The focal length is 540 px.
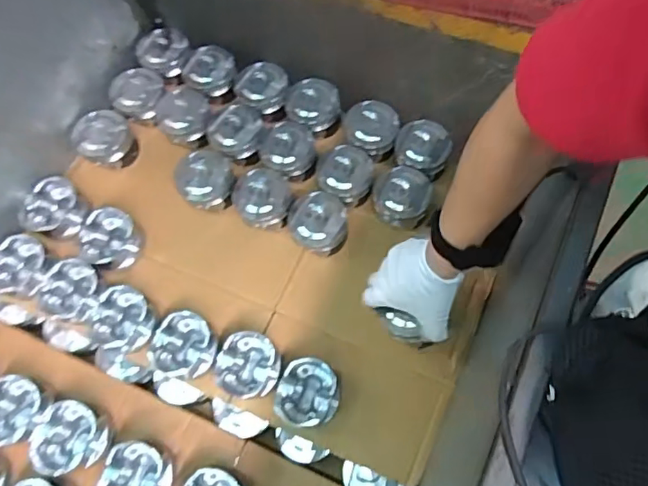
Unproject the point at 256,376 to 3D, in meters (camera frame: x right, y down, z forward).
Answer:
(-0.086, 0.174, 0.707)

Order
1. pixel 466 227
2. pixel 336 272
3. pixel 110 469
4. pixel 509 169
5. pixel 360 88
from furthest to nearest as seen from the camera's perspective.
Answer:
pixel 360 88 → pixel 336 272 → pixel 110 469 → pixel 466 227 → pixel 509 169

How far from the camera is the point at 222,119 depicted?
843mm

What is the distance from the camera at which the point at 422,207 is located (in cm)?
77.3

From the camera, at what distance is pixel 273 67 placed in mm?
867

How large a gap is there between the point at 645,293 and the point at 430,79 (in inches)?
36.60

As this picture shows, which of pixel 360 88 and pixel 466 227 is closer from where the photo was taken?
pixel 466 227

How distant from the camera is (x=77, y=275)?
807 mm

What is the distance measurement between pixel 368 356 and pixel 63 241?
1.593 feet

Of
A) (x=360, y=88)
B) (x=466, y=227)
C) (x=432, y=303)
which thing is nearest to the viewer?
(x=466, y=227)

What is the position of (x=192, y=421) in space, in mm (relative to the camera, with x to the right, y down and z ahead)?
(-176, 242, 738)

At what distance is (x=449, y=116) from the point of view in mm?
1215

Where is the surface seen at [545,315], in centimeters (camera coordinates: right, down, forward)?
(15.4, 5.0, 36.0)

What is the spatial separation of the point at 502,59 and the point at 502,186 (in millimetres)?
875

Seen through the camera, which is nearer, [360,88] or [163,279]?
[163,279]

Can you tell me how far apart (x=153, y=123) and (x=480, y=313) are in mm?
583

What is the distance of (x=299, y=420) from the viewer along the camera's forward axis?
2.288 ft

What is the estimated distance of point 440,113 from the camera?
1.22 metres

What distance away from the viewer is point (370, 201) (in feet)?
2.67

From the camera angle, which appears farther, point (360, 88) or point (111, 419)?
point (360, 88)

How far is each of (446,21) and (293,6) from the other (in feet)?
1.22

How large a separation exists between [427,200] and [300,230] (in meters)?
0.19

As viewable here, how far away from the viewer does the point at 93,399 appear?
0.76 metres
